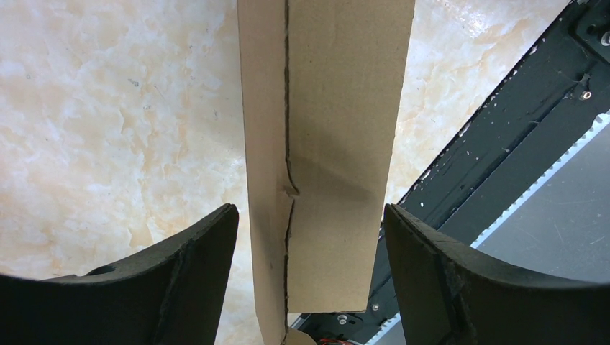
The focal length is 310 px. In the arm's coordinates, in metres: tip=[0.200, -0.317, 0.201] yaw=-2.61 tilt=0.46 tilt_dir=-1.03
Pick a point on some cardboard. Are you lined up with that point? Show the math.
Cardboard: at (323, 47)
Going straight down, the gripper lands at: (310, 209)
Offset right in the image ≈ 0.004 m
Offset up in the image ≈ 0.074 m
Image right, in the arm's axes = (cos(yaw), sin(yaw)) = (cos(-2.61), sin(-2.61)) = (-0.862, -0.507)
Image up, in the arm's axes = (-sin(yaw), cos(yaw)) = (0.507, -0.862)
Move = offset right × image right + offset up × image up = 0.004 × (-0.862, -0.507) + 0.074 × (0.507, -0.862) = (0.034, -0.066) m
Target = tip + move = (0.200, -0.317) + (0.034, -0.066) = (0.234, -0.383) m
Length of the move = √(0.034² + (-0.066)²) = 0.074 m
Lined up (within 0.02 m)? 0.074 ≥ 0.02, so no
